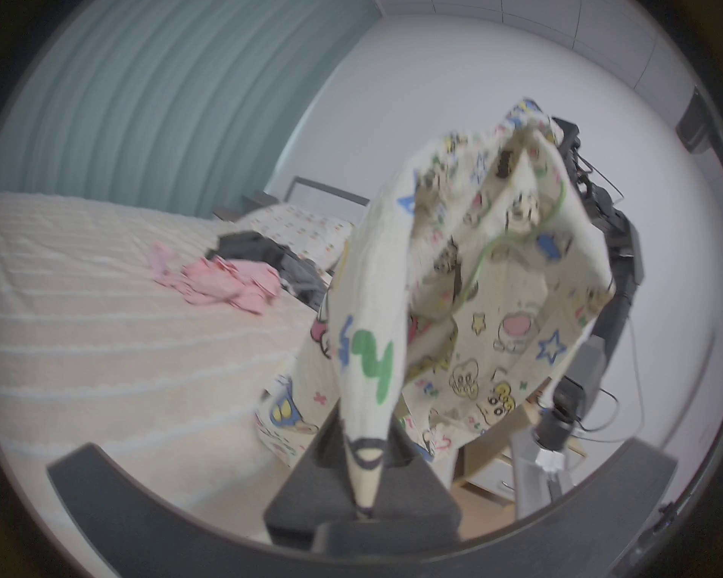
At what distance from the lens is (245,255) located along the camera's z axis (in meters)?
0.513

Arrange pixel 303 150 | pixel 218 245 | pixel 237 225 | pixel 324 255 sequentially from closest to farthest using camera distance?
pixel 218 245 < pixel 324 255 < pixel 237 225 < pixel 303 150

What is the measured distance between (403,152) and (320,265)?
74.8 cm

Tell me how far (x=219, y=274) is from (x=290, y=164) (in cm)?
129.0

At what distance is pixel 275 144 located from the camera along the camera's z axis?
1.257 meters

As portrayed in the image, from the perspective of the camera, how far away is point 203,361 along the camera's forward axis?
25.3 centimetres

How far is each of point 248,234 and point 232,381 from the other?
482mm

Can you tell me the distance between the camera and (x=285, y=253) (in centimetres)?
65.6

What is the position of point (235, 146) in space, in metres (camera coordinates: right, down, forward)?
(-0.886, -1.003, 1.044)

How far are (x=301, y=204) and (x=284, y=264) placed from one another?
738mm

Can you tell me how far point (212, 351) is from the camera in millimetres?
280

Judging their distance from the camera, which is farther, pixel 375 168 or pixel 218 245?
pixel 375 168

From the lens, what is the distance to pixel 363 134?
1004 millimetres

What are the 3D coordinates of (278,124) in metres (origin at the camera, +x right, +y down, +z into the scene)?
(-0.639, -1.276, 1.167)

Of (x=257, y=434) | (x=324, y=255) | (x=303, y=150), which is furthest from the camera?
(x=303, y=150)

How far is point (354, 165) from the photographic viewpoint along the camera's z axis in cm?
102.6

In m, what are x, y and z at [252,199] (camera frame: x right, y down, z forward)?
(-0.825, -0.674, 1.289)

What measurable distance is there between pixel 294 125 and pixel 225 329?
1686mm

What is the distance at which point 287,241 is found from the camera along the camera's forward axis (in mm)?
876

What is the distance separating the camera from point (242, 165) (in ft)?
3.892

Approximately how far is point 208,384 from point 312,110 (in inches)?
73.43

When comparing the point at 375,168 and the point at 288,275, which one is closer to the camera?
the point at 288,275
